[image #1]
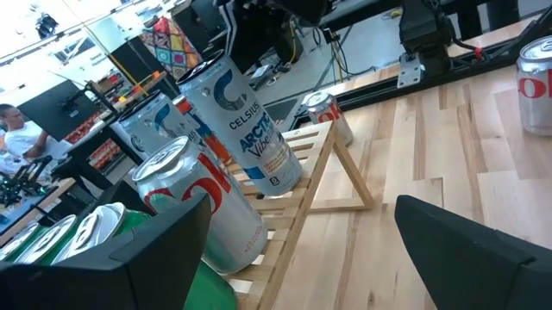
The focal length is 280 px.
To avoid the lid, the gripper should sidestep right.
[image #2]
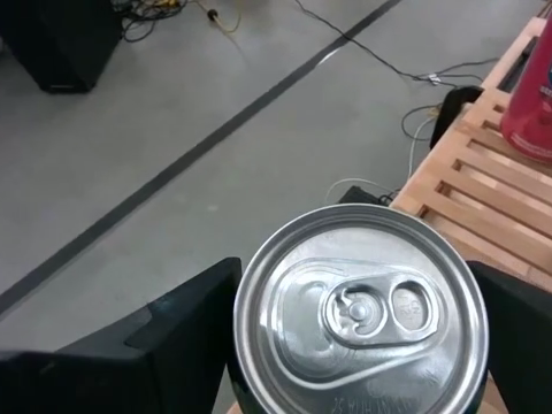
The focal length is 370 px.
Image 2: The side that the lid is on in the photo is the right.
